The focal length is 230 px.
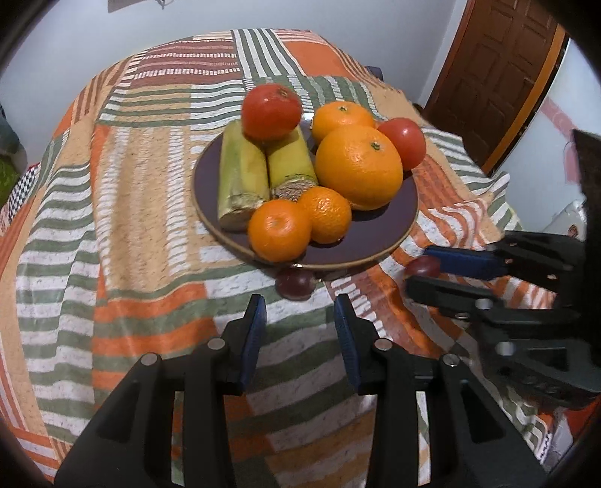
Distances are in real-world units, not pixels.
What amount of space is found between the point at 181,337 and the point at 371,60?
1.75 meters

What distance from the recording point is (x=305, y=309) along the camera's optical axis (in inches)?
5.41

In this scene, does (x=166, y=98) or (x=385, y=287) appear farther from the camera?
(x=166, y=98)

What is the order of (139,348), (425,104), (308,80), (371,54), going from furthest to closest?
(425,104)
(371,54)
(308,80)
(139,348)

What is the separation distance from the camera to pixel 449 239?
15.8 centimetres

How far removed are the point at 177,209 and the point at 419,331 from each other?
0.19m

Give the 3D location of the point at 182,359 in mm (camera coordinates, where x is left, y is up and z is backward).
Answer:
(43, -43, -68)

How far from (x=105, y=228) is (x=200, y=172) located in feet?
0.29

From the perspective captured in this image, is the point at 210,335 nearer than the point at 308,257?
Yes

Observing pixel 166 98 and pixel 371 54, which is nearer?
pixel 166 98

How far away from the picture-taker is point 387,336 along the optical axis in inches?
5.01

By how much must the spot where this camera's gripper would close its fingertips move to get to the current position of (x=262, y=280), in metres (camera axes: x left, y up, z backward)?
(0.025, 0.011, -0.013)

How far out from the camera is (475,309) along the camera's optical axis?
0.268 ft

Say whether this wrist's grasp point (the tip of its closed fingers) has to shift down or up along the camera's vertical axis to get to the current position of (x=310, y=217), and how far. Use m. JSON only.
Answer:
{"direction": "up", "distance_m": 0.049}

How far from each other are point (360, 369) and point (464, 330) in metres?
0.11

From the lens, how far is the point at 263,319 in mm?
110

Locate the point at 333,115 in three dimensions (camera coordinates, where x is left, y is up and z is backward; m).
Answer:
(-0.029, 0.114, -0.184)

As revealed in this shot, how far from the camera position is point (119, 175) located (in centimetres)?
14.5

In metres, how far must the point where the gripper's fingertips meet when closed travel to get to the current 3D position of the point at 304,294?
0.005

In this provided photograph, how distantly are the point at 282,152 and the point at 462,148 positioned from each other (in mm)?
346

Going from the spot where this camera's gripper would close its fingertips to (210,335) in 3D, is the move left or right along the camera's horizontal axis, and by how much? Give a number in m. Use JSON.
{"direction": "left", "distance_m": 0.051}

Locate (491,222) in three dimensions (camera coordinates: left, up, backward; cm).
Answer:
(-22.7, 2.3, -20.6)

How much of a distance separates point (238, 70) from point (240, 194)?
301 millimetres

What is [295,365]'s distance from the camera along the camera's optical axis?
0.11 meters

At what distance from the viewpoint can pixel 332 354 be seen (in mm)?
119

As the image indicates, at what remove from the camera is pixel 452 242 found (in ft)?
0.52

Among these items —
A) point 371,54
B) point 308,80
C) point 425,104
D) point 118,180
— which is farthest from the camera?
point 425,104
